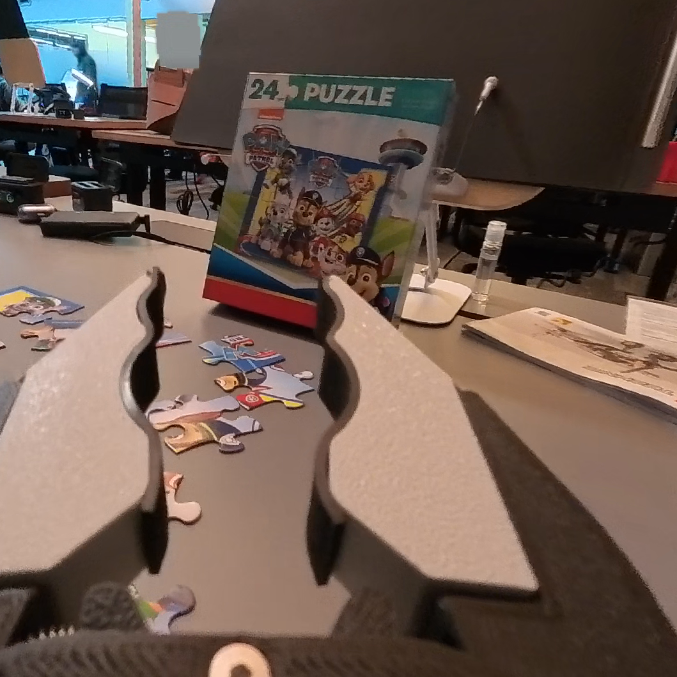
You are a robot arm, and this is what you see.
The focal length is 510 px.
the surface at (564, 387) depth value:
43.9 centimeters
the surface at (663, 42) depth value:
41.8 centimeters
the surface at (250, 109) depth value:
45.9 centimeters
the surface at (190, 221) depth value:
83.1 centimeters
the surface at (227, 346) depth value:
41.5 centimeters
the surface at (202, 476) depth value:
26.8 centimeters
